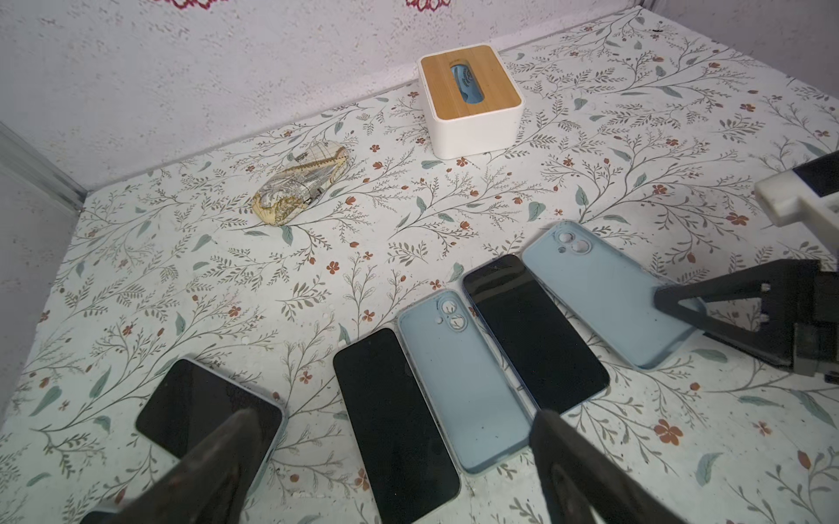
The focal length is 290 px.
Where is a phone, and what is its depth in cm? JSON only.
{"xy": [412, 474], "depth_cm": 24.5}
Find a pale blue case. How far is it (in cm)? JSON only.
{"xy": [473, 399], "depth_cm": 27.1}
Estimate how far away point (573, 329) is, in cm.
28.7
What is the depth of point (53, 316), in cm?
39.0
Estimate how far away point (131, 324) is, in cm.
36.6
